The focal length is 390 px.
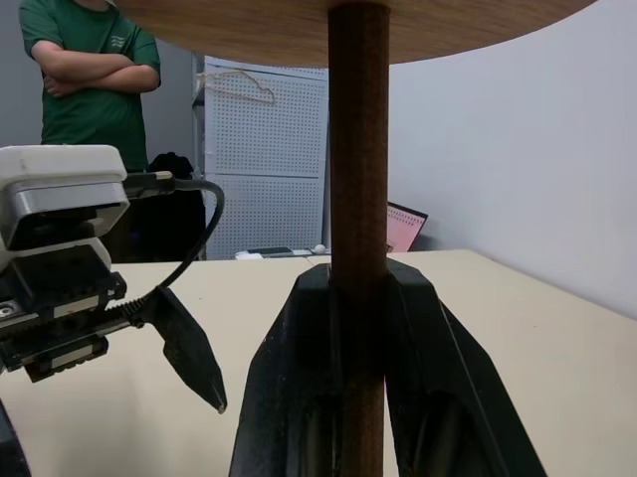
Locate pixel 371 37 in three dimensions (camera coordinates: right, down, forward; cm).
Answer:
(1.2, -4.1, 7.9)

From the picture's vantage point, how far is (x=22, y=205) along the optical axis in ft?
0.46

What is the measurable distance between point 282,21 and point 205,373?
151 mm

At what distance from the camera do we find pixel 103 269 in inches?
7.07

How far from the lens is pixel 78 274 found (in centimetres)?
17.2

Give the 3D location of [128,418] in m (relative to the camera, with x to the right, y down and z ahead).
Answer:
(-0.139, 0.137, 0.295)

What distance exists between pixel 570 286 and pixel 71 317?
729 mm

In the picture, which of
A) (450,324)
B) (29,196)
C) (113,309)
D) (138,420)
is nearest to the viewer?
(450,324)

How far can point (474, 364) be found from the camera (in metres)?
0.06

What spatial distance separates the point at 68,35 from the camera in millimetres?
1111

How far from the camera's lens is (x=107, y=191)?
0.523ft

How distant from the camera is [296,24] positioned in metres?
0.09

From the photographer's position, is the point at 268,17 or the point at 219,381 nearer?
the point at 268,17

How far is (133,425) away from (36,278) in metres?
0.18

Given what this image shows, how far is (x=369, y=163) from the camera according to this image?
0.08 metres

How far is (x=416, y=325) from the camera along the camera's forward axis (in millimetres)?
68

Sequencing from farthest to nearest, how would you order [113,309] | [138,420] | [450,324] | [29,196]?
[138,420]
[113,309]
[29,196]
[450,324]

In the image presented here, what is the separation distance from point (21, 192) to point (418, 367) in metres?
0.15

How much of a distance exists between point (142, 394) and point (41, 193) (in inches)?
9.14

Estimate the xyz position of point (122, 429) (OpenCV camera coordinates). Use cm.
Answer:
(-13.9, 14.1, 28.6)

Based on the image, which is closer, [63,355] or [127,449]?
[63,355]

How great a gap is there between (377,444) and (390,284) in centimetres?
3.9

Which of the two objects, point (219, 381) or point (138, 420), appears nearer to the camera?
point (219, 381)
